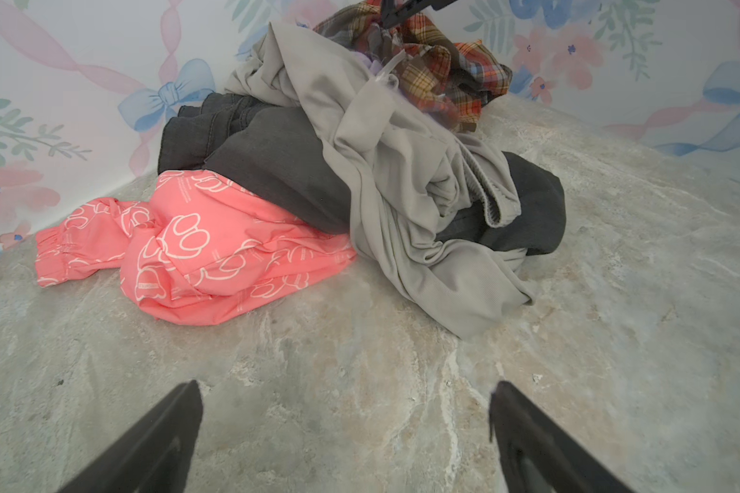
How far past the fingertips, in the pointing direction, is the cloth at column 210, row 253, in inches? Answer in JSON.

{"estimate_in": 7.3}

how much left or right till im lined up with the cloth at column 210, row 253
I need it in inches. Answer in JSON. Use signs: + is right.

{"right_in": -4.7}

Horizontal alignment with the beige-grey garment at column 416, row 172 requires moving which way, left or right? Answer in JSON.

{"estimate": "right"}

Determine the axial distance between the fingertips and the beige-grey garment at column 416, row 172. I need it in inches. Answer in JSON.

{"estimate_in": 8.8}

